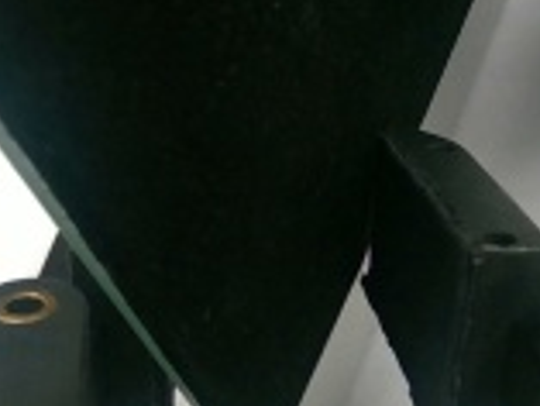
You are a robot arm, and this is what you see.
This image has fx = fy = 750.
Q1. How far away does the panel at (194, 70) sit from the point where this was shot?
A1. It's 6.8 cm away.

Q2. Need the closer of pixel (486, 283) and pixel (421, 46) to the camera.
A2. Pixel (486, 283) is nearer.

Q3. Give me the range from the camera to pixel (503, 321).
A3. 7.4 cm from the camera.

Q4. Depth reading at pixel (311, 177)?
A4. Approximately 8.9 cm.

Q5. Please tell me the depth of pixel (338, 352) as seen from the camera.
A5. That's 12.8 cm.

